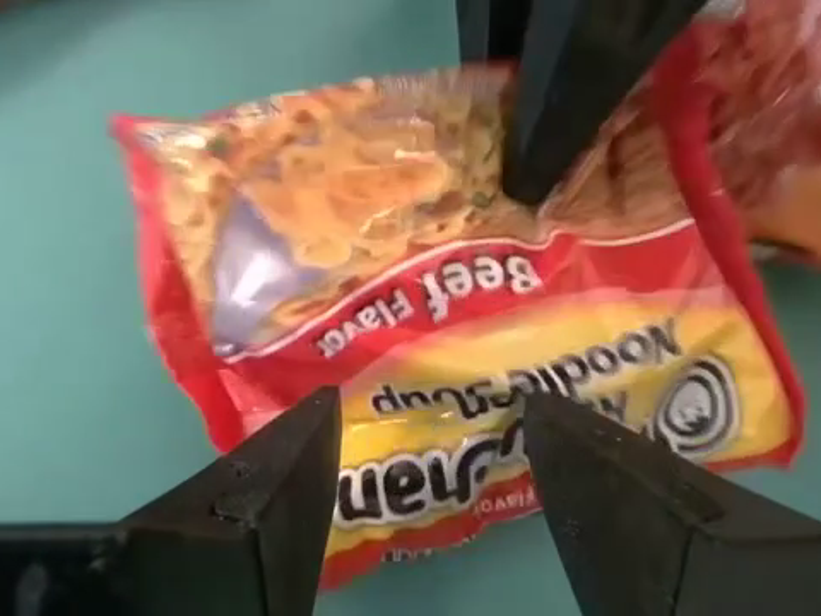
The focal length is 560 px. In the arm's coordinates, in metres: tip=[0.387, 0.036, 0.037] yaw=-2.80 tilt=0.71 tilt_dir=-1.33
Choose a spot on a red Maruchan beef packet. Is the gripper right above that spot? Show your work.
Red Maruchan beef packet: at (351, 271)
Going straight down, the gripper lands at: (435, 410)
Gap right in the image: about -0.017 m
Gap up in the image: about 0.026 m
Image right, in the arm's axes = (cos(yaw), sin(yaw)) = (cos(-2.80), sin(-2.80)) = (-0.942, -0.335)
Image up, in the arm's axes = (-sin(yaw), cos(yaw)) = (0.335, -0.942)
Move = gap right * image right + gap up * image up = -0.017 * (-0.942, -0.335) + 0.026 * (0.335, -0.942) = (0.025, -0.019) m
New position = tip + move = (0.387, 0.036) + (0.025, -0.019) = (0.412, 0.017) m
Length of the move = sqrt(0.025^2 + (-0.019)^2) = 0.031 m
Lined up (within 0.02 m)? 0.031 >= 0.02, so no
